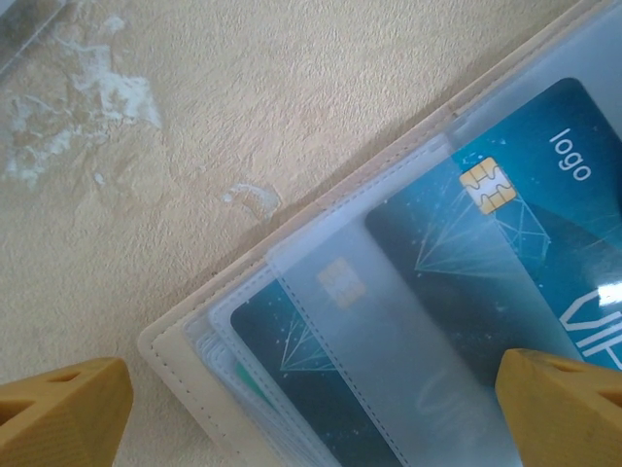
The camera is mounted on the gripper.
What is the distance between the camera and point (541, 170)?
9.3 centimeters
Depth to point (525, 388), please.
8.3 centimeters
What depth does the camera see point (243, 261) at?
10.2 centimeters
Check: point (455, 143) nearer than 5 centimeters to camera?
no
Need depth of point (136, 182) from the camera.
9.9 centimeters
